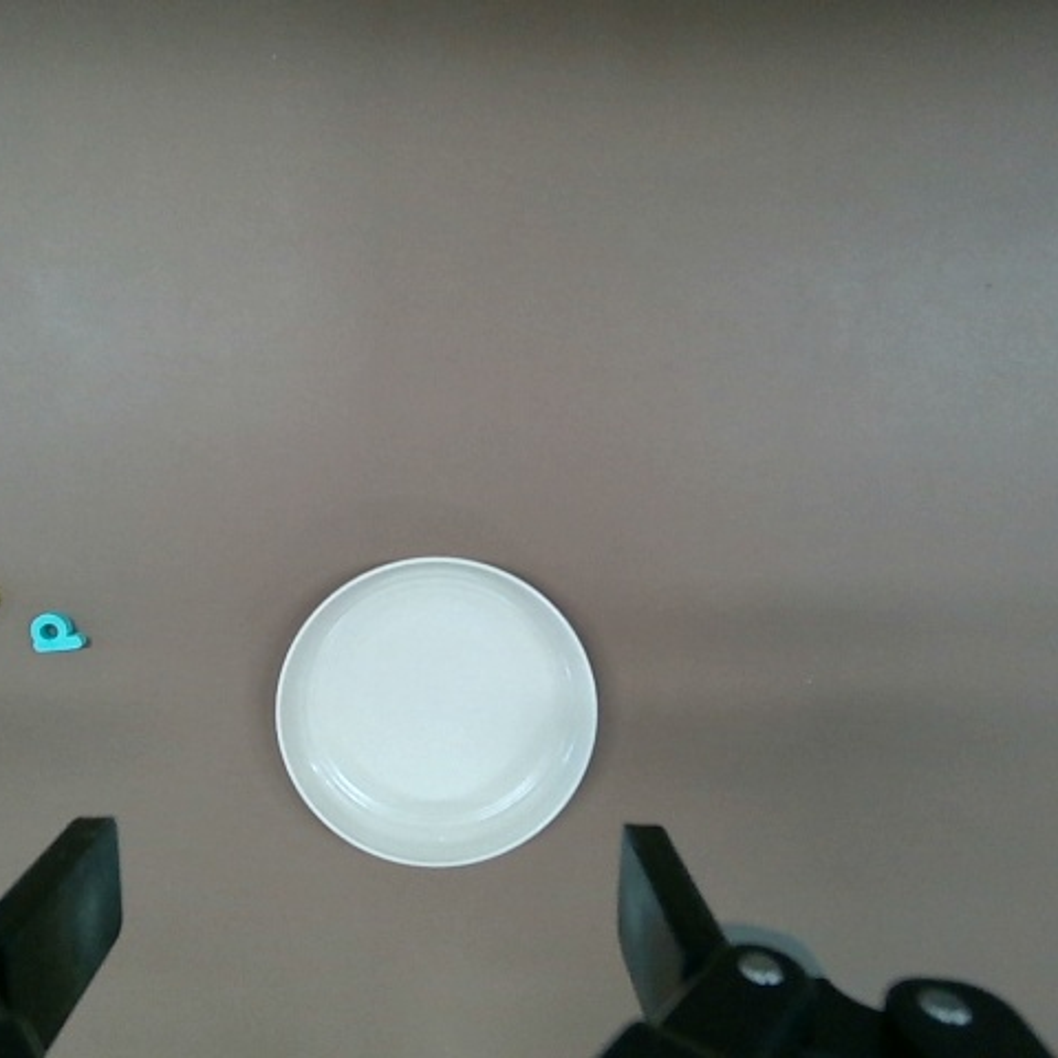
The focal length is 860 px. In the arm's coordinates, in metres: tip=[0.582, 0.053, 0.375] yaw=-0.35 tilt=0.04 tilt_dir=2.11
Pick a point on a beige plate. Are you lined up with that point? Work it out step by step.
Beige plate: pixel (435, 710)
Spot straight below the gripper: (428, 575)
Error right in the picture ≈ 0.003 m
Error up in the picture ≈ -0.088 m
Picture right, in the arm's axes = (cos(yaw), sin(yaw)) = (cos(-0.35), sin(-0.35)) = (0.939, -0.343)
Picture up, in the arm's axes = (-sin(yaw), cos(yaw)) = (0.343, 0.939)
Move = error right × picture right + error up × picture up = 0.003 × (0.939, -0.343) + (-0.088) × (0.343, 0.939) = (-0.027, -0.084) m
Goal = tip + move = (0.582, 0.053) + (-0.027, -0.084) = (0.555, -0.031) m
Distance to move = √((-0.027)² + (-0.084)²) = 0.088 m
Lined up (within 0.02 m)? 0.088 ≥ 0.02, so no
